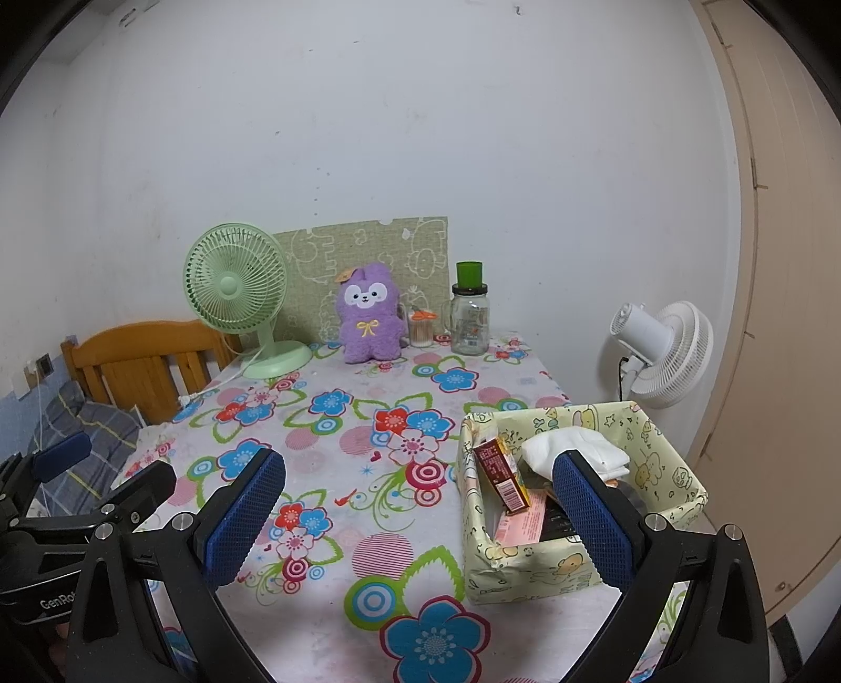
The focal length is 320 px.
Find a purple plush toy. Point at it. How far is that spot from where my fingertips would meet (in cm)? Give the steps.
Where the fingertips would meet: at (420, 449), depth: about 12.9 cm
Purple plush toy: at (366, 302), depth: about 65.7 cm
Ahead = object depth - fingertip depth = 65.7 - 12.9 = 52.8 cm
Right of the fingertips: about -10.7 cm
Down from the fingertips: about -15.6 cm
Distance = sqrt(ahead^2 + right^2 + down^2) = sqrt(52.8^2 + (-10.7)^2 + (-15.6)^2) = 56.1 cm
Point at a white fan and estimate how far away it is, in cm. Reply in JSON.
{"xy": [670, 344], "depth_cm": 60.6}
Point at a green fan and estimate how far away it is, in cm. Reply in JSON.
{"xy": [235, 266], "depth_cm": 49.4}
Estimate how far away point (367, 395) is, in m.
0.542
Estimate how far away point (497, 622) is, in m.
0.192
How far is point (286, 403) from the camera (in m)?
0.532
